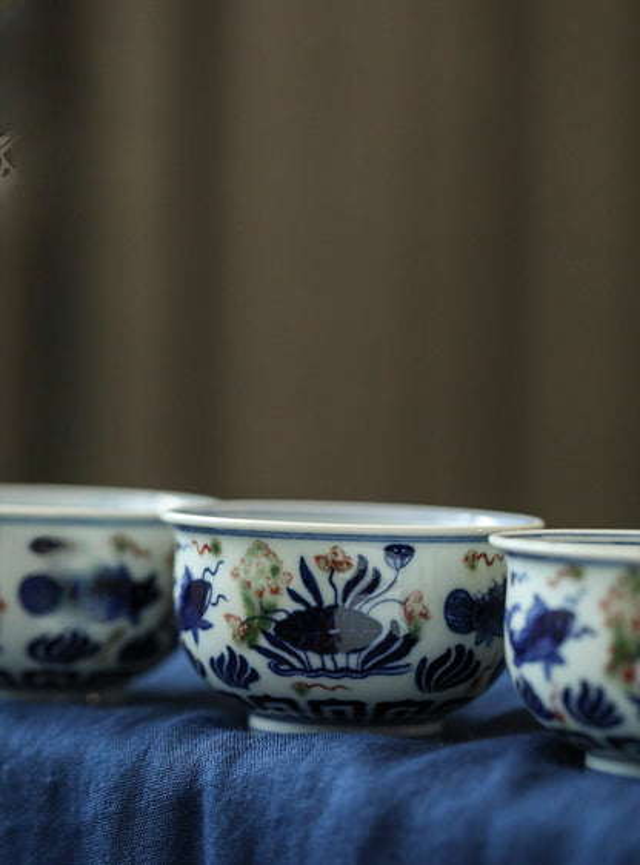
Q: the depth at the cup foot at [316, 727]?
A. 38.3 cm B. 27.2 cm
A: A. 38.3 cm
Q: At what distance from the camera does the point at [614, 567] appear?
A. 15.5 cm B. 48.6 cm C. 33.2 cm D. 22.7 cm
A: C. 33.2 cm
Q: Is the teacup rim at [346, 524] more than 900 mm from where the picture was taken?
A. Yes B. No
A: B. No
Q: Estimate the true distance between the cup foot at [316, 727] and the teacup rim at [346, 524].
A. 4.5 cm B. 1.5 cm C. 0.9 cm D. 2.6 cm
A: A. 4.5 cm
